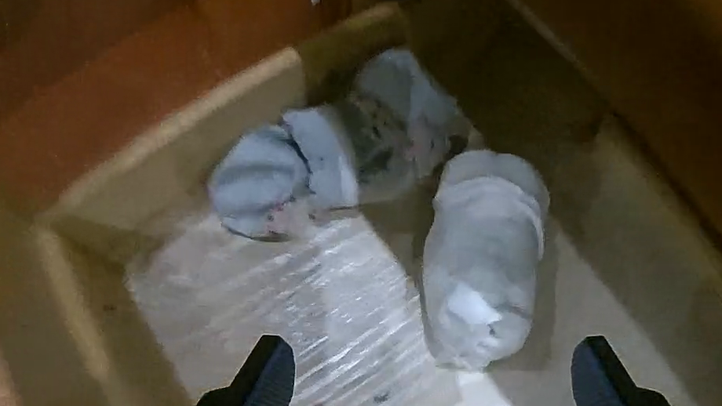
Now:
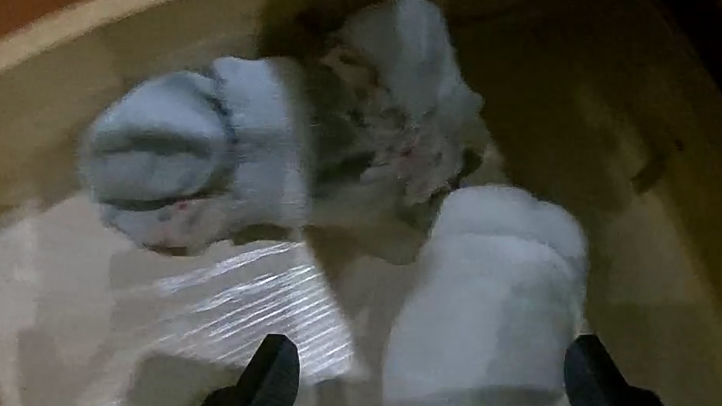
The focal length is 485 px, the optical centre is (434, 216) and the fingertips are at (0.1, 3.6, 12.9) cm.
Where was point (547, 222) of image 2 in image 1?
[507, 167]
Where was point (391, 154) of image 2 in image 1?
[401, 148]
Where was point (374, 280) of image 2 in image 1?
[412, 228]
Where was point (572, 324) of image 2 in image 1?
[535, 231]
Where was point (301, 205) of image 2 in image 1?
[354, 191]
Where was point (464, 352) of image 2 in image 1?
[468, 261]
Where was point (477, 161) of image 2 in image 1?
[464, 141]
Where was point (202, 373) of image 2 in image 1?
[311, 311]
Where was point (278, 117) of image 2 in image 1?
[329, 140]
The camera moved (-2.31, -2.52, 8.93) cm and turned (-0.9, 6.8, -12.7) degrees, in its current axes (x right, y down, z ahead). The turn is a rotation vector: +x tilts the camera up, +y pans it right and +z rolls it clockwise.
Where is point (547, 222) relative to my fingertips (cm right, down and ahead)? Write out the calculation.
Same point in image 1: (507, 167)
Lens distortion: small
With the camera's turn undone = (507, 167) rotated by (0.9, -6.8, 12.7) degrees = (459, 171)
Shift in x = 459 - 547 = -88 px
Pixels from centre = 459 - 434 = 25 px
Depth = (focal length · move right - pixels from centre · move ahead) / shift = (485 · (-2.31) - 25 · 8.93) / (-88) = (-1120.35 - 223.25) / (-88) = -1343.6 / (-88) = 15.3 cm
Right of the camera = (x - centre x) · depth / focal length = (547 - 434) · 15.3 / 485 = 3.6 cm
Down from the camera = (y - centre y) · depth / focal length = (222 - 216) · 15.3 / 485 = 0.2 cm
From the fingertips = (right, down, depth) - fingertips = (3.6, 0.2, 15.3) - (0.1, 3.6, 12.9) = (3.5, -3.4, 2.4) cm
If I closed now, would that point be between the fingertips? no
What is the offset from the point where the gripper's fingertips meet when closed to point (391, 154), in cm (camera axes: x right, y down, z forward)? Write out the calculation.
Same point in image 1: (401, 148)
Lens distortion: small
With the camera's turn undone = (401, 148) rotated by (0.9, -6.8, 12.7) degrees = (360, 127)
Shift in x = 360 - 391 = -31 px
Pixels from centre = 360 - 434 = -74 px
Depth = (focal length · move right - pixels from centre · move ahead) / shift = (485 · (-2.31) - (-74) · 8.93) / (-31) = (-1120.35 - (-660.82)) / (-31) = -459.53 / (-31) = 14.8 cm
Right of the camera = (x - centre x) · depth / focal length = (391 - 434) · 14.8 / 485 = -1.3 cm
Down from the camera = (y - centre y) · depth / focal length = (154 - 216) · 14.8 / 485 = -1.9 cm
From the fingertips = (right, down, depth) - fingertips = (-1.3, -1.9, 14.8) - (0.1, 3.6, 12.9) = (-1.4, -5.5, 1.9) cm
If I closed now, would that point be between the fingertips? no
